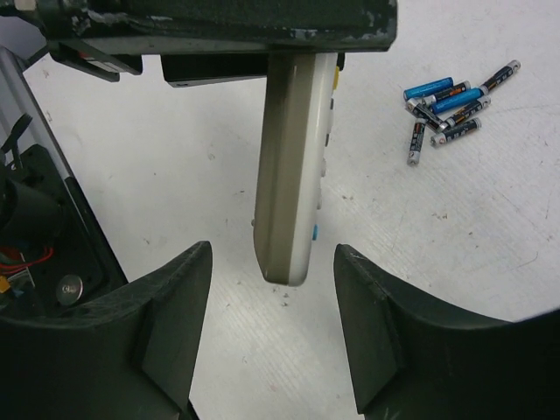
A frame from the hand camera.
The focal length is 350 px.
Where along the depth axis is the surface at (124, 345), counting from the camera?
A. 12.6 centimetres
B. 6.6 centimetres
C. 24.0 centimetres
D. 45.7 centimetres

B

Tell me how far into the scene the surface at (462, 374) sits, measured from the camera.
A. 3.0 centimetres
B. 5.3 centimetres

B

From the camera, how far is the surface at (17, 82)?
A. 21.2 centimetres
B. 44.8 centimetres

B

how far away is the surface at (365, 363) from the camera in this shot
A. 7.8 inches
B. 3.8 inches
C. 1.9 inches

B

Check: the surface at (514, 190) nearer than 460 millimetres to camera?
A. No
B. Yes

B

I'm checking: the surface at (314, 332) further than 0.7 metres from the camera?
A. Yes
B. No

B

